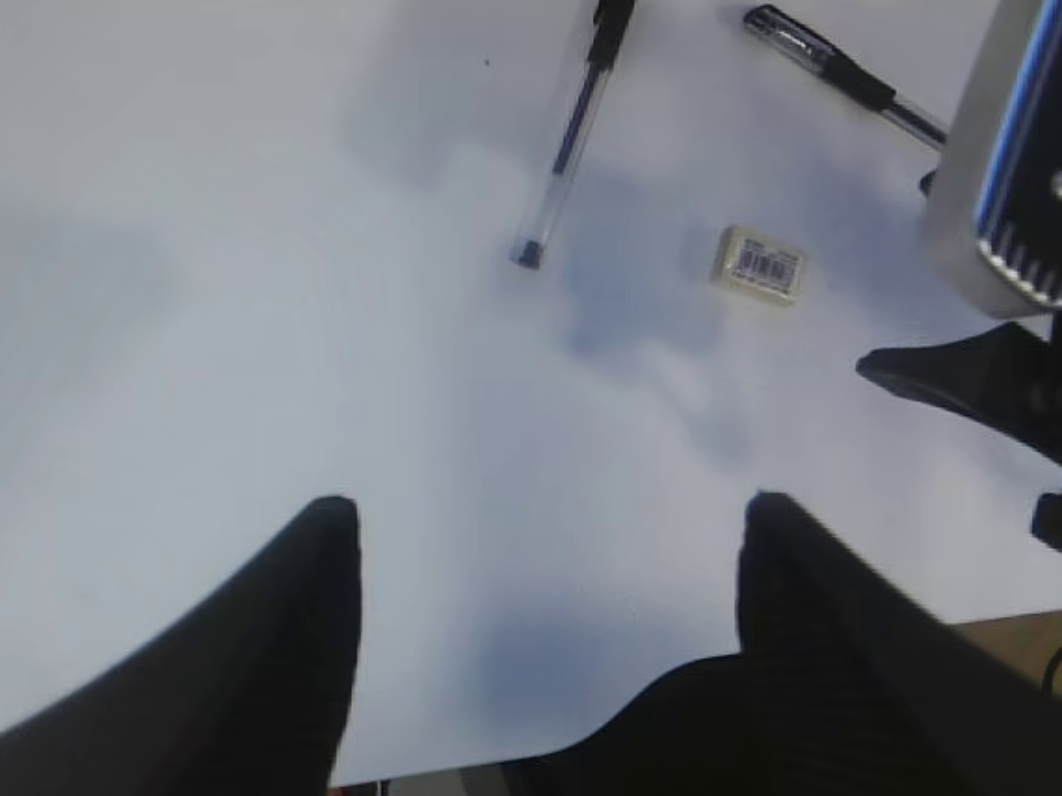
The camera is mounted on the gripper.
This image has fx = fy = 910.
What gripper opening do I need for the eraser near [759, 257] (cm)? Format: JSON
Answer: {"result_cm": 2.3}
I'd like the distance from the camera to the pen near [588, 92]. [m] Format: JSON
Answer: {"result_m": 0.349}
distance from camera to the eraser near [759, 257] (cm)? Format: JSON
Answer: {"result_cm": 35.1}
